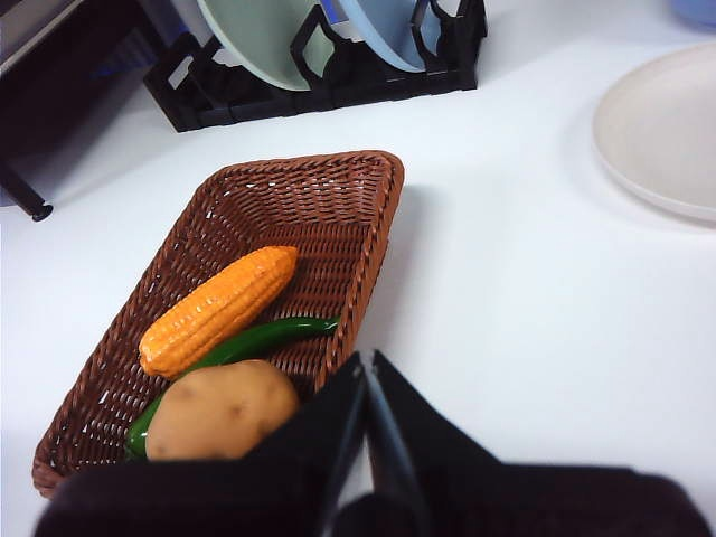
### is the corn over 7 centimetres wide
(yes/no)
No

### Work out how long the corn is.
Approximately 13.6 centimetres

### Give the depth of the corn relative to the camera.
Approximately 36.4 centimetres

